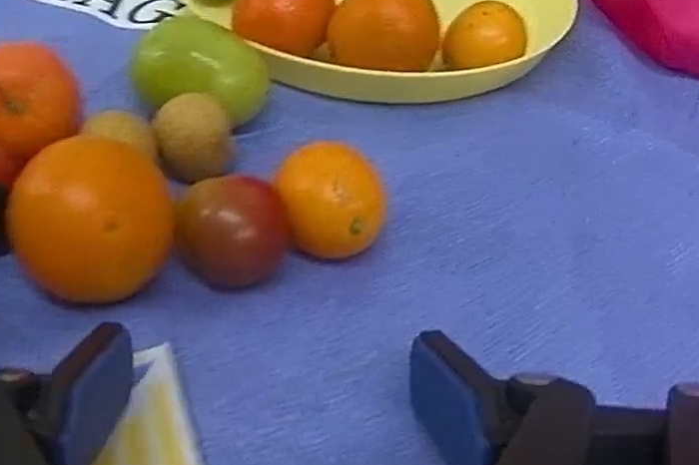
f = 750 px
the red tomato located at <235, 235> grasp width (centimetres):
2.9
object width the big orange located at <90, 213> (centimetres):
4.2
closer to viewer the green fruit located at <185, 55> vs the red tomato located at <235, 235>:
red tomato
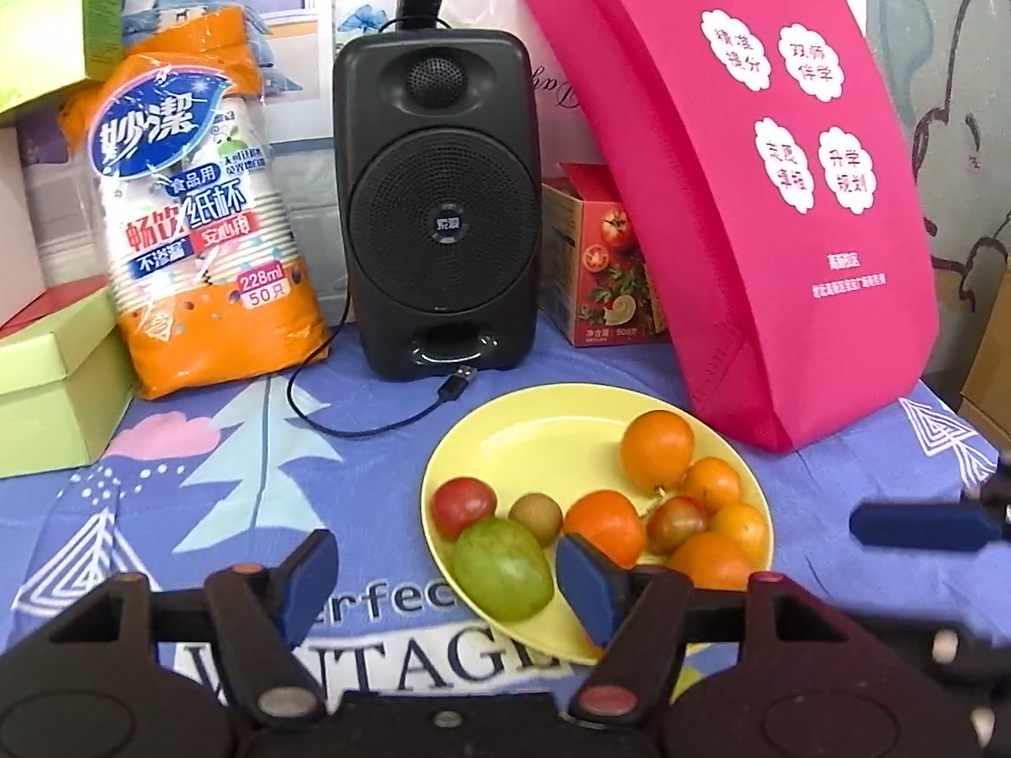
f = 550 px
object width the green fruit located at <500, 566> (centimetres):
3.7
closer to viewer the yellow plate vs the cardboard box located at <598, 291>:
yellow plate
